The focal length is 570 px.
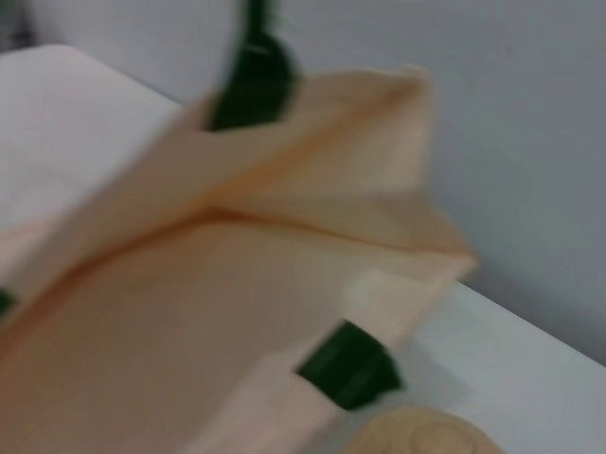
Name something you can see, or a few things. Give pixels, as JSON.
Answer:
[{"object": "bag", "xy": [190, 312]}]

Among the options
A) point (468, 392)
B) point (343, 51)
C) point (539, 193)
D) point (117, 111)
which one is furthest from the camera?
point (117, 111)

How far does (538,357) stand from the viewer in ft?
1.25

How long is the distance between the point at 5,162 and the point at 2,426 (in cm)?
27.6

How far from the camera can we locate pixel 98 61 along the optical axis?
719mm

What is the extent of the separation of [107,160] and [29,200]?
86mm

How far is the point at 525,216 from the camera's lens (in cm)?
41.6

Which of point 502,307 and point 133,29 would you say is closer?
point 502,307

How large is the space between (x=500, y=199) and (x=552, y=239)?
1.81 inches

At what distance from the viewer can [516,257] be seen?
43.3 cm

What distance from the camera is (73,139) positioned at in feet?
1.81

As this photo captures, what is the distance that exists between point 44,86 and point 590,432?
613 millimetres

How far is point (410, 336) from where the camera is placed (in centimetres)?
38.1

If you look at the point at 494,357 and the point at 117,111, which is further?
the point at 117,111

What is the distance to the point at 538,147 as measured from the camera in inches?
15.44

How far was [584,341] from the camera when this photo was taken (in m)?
0.42

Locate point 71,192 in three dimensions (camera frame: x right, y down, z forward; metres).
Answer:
(-0.197, -0.030, 0.479)

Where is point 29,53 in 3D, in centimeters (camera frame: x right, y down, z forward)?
(-34.3, -21.5, 71.2)
